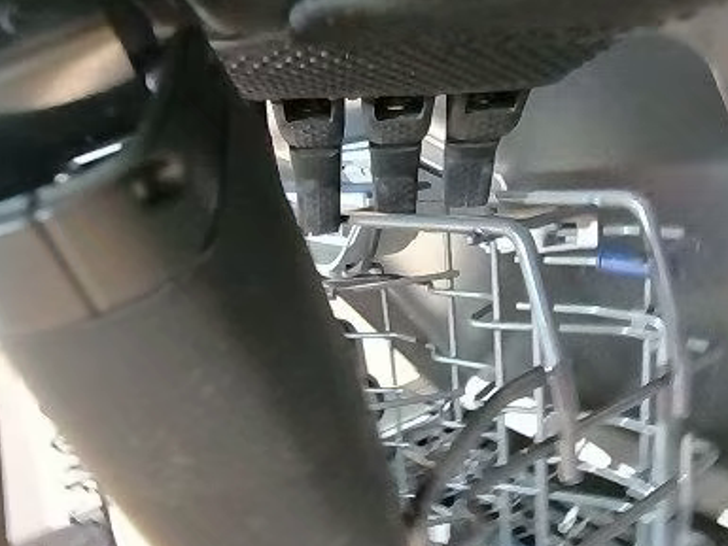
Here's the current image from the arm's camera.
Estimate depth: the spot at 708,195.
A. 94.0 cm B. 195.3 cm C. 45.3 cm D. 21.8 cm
D. 21.8 cm
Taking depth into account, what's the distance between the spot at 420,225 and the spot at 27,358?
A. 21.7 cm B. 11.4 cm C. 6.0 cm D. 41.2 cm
B. 11.4 cm
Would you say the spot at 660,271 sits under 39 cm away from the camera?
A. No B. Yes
B. Yes
